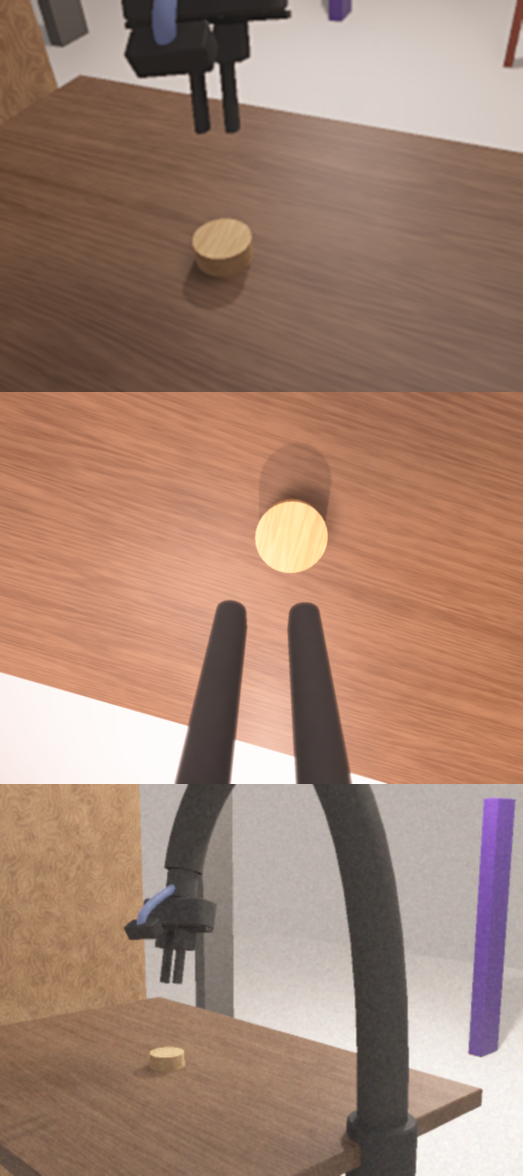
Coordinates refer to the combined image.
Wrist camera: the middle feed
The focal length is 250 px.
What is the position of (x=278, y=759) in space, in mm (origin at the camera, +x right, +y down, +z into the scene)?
(92, 924, 1346)

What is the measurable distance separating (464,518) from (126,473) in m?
0.279

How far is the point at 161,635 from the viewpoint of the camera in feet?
0.910

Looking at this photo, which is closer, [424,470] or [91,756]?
[424,470]

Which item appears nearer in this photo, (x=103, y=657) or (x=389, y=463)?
(x=389, y=463)

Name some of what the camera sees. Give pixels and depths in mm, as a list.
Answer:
- cylinder (291, 535): 196 mm

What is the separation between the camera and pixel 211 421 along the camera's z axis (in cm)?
19.0

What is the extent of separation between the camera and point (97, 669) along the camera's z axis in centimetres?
30.8

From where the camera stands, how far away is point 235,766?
1.406 metres

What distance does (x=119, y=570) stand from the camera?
0.818ft

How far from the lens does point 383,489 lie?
0.197 meters

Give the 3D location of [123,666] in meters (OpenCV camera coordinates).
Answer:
(-0.167, 0.094, 0.302)

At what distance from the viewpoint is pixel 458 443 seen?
180mm

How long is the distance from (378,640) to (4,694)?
1932 mm

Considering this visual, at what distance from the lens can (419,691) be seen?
27.4cm

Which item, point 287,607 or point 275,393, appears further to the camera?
point 287,607

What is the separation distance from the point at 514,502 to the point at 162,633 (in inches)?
13.20

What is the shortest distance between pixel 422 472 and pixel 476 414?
0.146 ft
